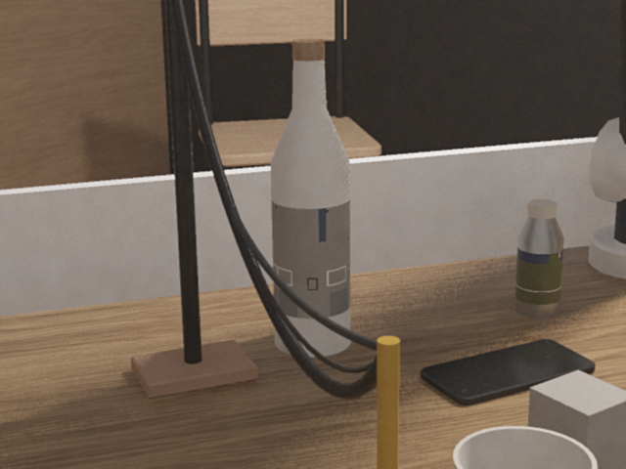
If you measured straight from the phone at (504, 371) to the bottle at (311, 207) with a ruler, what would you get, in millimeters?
About 233 millimetres.
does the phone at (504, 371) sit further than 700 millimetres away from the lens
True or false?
True.
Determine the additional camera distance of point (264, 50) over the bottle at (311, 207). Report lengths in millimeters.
About 3004 millimetres.
